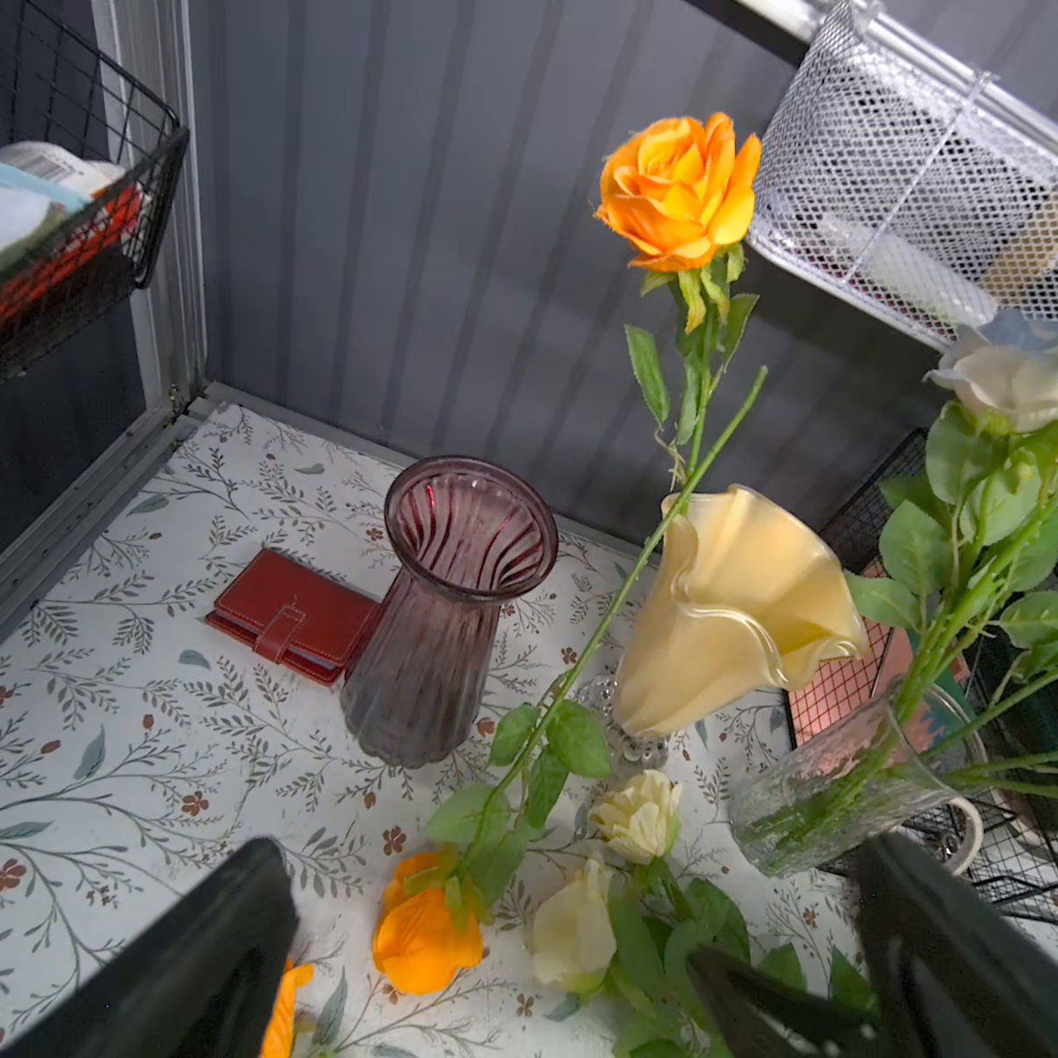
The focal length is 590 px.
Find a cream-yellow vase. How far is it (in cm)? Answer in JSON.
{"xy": [760, 553], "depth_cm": 43.3}
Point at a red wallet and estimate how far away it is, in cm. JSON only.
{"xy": [301, 619], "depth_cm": 45.6}
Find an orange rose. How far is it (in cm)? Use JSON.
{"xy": [678, 178], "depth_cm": 23.1}
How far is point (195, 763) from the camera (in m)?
0.394
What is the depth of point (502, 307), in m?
0.541
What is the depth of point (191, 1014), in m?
0.072
